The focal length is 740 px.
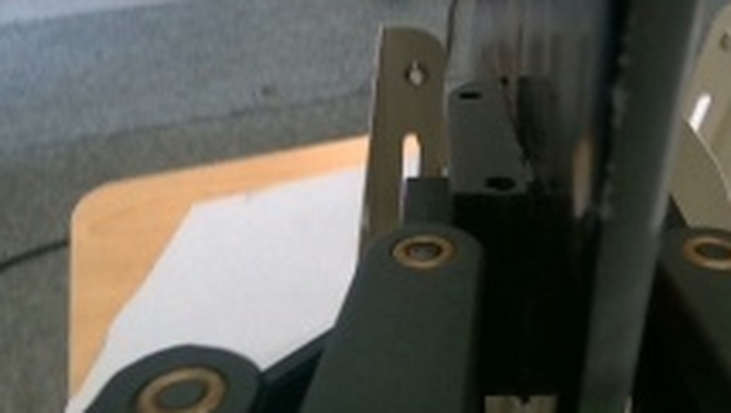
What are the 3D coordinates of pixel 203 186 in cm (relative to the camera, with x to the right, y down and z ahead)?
(-9.5, -1.3, 46.7)

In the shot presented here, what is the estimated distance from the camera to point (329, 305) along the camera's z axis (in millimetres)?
391

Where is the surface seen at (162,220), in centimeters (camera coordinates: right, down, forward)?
(-11.4, 0.7, 45.1)

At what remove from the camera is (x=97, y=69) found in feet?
5.066

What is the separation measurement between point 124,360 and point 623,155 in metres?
0.356

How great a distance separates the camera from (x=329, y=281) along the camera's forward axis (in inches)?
15.76

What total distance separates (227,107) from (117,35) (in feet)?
1.115

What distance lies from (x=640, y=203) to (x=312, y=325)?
13.30 inches

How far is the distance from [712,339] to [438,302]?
25mm

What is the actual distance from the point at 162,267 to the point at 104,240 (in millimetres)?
54

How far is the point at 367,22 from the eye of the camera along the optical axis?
1.650 meters

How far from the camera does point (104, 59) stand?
1.566 m

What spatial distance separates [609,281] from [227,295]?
1.157 ft

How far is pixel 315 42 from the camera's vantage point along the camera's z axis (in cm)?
159.7

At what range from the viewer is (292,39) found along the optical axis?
1603 millimetres

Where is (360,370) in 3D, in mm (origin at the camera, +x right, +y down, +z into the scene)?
(0, 13, 63)

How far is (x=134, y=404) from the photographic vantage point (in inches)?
2.60

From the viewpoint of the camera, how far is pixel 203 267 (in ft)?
1.341
